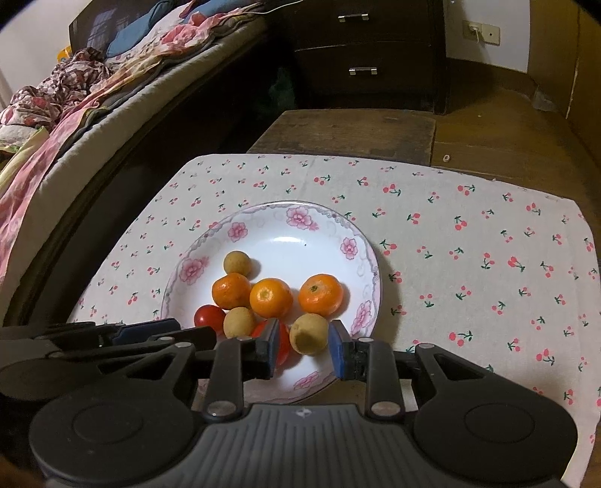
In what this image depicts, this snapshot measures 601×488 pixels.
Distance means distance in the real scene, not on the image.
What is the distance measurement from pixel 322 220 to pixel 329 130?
23.2 centimetres

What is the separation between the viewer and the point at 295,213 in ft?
0.85

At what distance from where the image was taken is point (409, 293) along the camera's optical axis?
0.22 metres

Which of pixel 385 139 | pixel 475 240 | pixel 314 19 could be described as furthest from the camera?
pixel 314 19

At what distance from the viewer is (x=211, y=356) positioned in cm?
8.6

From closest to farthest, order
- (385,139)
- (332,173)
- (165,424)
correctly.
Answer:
(165,424), (332,173), (385,139)

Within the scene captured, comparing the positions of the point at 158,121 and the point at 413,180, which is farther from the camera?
the point at 158,121

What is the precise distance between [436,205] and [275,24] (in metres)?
0.86

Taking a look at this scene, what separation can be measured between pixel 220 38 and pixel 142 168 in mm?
437

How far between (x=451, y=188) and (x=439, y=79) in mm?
732

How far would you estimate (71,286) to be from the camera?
0.31 meters

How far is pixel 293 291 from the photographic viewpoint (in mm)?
236

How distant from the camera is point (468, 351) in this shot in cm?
17.5

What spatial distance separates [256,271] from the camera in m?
0.26

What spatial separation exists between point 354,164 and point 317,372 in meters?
0.23

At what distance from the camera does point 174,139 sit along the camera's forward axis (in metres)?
0.48

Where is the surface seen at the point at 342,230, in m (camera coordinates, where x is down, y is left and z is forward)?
(-0.024, -0.033, 0.233)

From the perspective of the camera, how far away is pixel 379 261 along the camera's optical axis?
0.789 ft

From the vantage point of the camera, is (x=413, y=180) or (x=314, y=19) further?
(x=314, y=19)

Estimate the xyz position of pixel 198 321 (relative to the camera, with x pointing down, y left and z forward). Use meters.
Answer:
(0.050, 0.084, 0.212)

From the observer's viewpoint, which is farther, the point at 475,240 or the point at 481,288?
the point at 475,240

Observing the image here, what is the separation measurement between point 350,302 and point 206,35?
707 millimetres

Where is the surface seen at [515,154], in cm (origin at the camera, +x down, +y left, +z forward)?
(-32.4, -65.9, 63.2)
